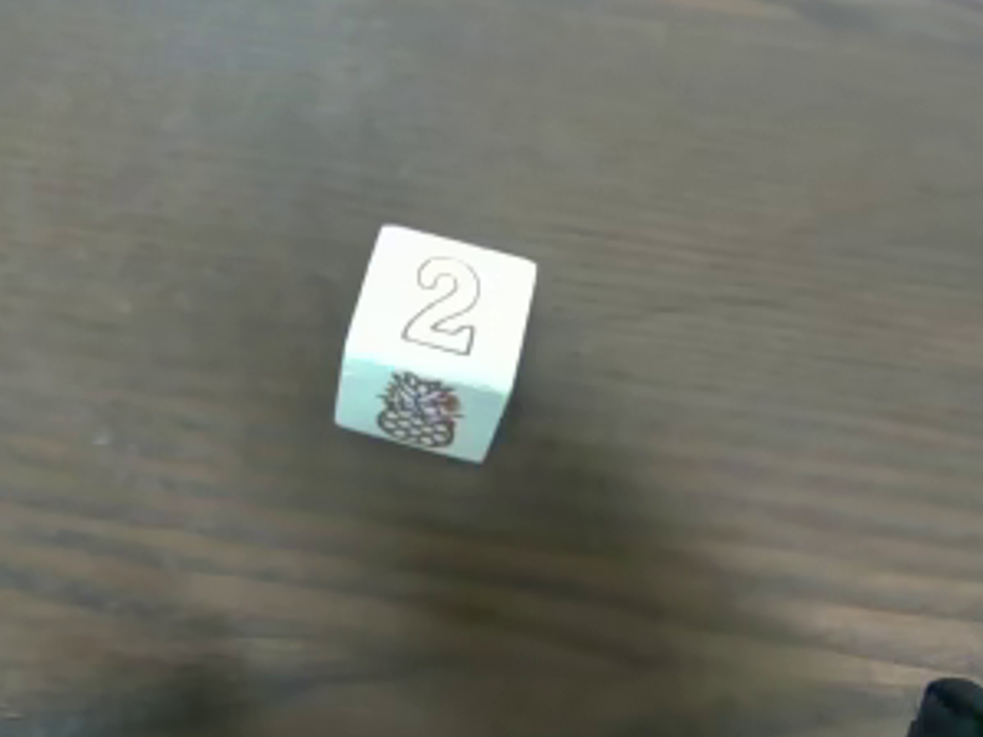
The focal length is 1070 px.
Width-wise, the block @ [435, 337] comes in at 1 inch.
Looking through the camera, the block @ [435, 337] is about 7 inches away.
